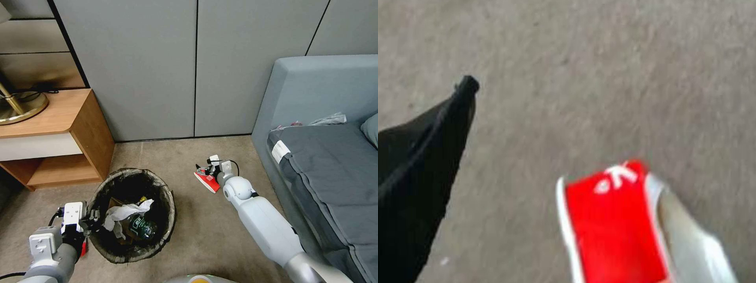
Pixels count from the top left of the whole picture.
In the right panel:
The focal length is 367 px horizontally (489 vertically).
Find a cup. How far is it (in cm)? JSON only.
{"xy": [627, 256], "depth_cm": 21.3}
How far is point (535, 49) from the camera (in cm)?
31.0
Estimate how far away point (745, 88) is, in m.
0.285
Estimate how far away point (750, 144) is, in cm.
26.5
